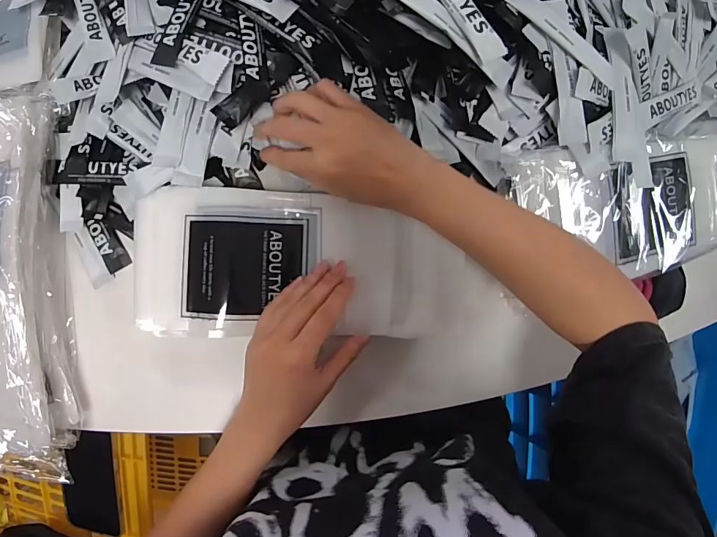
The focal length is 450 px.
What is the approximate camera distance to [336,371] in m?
0.349

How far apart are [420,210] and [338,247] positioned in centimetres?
8.4

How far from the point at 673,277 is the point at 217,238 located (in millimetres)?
496

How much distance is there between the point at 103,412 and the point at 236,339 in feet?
0.496

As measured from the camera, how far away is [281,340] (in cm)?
32.7

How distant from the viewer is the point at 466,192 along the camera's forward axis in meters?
0.308

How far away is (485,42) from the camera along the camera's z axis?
29.7 cm

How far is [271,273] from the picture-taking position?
0.368 m

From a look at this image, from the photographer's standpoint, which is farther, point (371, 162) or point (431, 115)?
point (431, 115)

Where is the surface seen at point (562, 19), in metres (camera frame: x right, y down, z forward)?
(0.181, -0.195, 0.304)

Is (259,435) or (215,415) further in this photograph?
(215,415)

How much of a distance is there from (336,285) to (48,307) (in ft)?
0.851

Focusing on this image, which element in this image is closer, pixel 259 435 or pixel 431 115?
pixel 259 435

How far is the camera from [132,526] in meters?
0.433

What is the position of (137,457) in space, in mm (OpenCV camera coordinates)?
(-238, 225, 435)

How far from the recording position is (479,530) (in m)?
0.232

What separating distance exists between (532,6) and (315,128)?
0.209m

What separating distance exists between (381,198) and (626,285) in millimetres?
199

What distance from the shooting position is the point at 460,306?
0.387 metres

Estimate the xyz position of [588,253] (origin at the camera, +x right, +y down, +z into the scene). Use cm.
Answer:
(17.1, -0.6, 30.1)

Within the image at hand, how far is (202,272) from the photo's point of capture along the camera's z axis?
0.353 m
